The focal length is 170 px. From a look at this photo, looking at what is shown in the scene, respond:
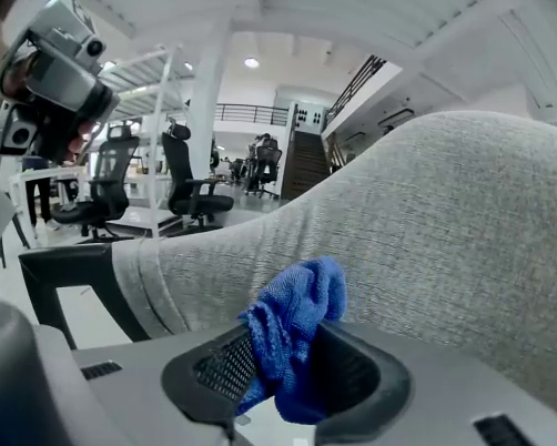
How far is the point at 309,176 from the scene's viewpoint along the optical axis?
15.137 feet

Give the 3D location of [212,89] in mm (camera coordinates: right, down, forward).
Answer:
(-779, -1568, 1648)

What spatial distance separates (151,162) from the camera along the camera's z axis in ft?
4.389

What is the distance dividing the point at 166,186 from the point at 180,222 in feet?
1.599

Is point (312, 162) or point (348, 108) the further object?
point (312, 162)

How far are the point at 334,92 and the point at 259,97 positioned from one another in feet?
11.275

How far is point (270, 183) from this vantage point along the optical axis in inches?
157.21

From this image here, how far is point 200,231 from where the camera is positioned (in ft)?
5.353

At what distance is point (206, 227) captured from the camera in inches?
67.63

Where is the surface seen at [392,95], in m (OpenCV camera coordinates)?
(2.327, -2.734, 2.669)

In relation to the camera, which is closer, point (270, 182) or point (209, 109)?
point (209, 109)

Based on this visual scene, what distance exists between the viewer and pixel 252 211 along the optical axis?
2.126 meters

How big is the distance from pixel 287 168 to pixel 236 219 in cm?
231.1

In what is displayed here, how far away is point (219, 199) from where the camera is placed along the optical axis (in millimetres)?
1578

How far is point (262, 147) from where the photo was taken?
10.974 feet

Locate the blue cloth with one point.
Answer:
(290, 332)

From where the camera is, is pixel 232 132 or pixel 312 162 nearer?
pixel 312 162

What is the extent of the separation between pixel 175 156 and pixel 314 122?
29.342ft
